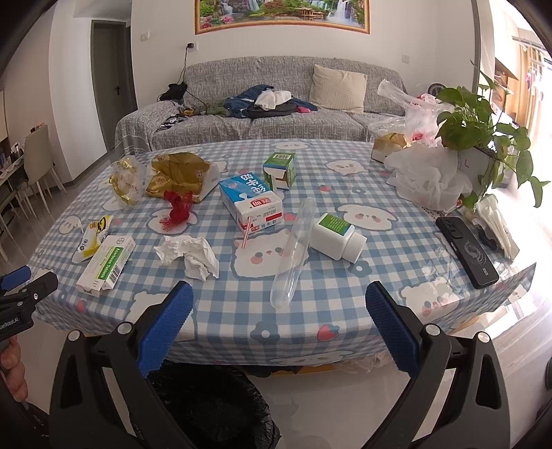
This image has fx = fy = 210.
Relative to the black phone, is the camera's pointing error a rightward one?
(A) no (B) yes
(A)

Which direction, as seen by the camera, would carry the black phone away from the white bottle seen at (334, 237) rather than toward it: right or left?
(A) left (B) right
(B)

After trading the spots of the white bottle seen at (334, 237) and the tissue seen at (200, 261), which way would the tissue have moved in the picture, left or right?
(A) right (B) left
(A)

